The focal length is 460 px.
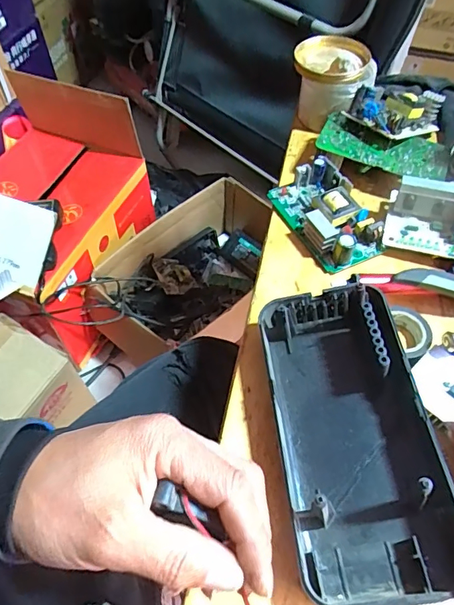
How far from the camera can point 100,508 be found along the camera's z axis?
0.661ft

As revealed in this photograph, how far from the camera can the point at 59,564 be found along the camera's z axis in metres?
0.20

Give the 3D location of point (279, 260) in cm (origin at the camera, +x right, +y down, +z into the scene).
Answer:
(5.1, -4.2, 44.6)

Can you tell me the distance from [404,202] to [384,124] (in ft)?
0.31

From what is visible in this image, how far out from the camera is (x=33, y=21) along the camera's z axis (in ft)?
3.91

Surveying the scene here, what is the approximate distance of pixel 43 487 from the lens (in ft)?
0.69

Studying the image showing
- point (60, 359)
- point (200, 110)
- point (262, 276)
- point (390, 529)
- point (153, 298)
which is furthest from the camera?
point (200, 110)

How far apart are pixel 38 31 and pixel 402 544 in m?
1.41

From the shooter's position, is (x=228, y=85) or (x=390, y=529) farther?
(x=228, y=85)

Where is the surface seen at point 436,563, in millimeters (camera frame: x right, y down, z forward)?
(130, 162, 283)

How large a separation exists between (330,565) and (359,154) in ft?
1.25

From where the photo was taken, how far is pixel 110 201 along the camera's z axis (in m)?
0.88

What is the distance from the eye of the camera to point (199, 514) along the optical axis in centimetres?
22.4

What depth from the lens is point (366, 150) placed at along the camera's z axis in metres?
0.48

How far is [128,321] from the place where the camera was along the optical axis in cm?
93.3

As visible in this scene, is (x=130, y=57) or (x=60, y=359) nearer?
(x=60, y=359)

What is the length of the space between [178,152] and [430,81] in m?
0.84

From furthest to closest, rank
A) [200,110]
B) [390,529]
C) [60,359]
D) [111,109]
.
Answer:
[200,110], [111,109], [60,359], [390,529]

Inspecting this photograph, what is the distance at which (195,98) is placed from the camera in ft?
3.45

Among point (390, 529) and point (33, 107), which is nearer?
point (390, 529)

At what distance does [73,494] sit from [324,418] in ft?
0.65

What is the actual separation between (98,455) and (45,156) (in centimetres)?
92.2

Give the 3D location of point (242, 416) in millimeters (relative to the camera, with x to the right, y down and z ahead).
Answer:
(12, 89, 355)
